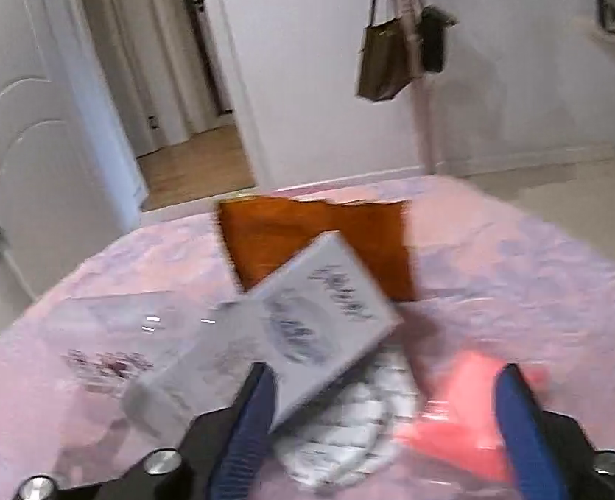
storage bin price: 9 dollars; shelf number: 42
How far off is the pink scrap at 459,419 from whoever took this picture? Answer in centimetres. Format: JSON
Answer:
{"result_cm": 17.3}
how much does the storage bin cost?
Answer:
9 dollars
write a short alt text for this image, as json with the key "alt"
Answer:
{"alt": "a gripper in front of a pile of assorted items on a pink patterned surface, with a doorway and hanging bags behind"}
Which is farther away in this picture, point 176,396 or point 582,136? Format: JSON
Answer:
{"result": "point 582,136"}
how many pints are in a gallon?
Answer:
8 pints
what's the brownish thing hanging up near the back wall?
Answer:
it's a bag with a handle, hanging next to a darker item.
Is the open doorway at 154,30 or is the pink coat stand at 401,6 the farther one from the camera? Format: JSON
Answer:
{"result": "open doorway"}
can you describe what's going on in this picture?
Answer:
a gripper is reaching toward a small pile of items on a pink and purple patterned surface, including a whitish box, a brown-orange piece, a clear container and something coral-red. behind it there's a pale wall with bags hanging up, and a doorway on the left. the shot is a bit blurry.
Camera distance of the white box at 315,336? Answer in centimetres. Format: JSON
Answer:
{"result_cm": 20.3}
